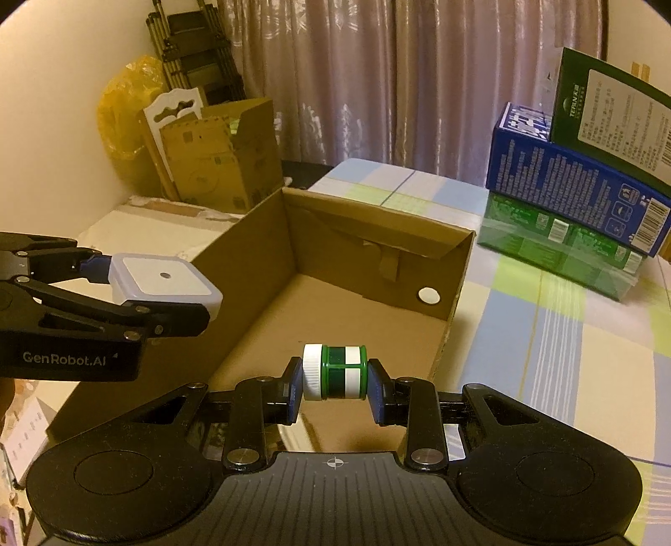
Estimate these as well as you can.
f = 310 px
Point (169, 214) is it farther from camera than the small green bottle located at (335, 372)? Yes
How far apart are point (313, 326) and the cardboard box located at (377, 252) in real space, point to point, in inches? 4.4 inches
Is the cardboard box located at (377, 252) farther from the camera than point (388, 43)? No
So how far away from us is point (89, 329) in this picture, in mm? 84 millimetres
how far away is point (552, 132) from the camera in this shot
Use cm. 27.0 centimetres
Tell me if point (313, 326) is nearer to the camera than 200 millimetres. No
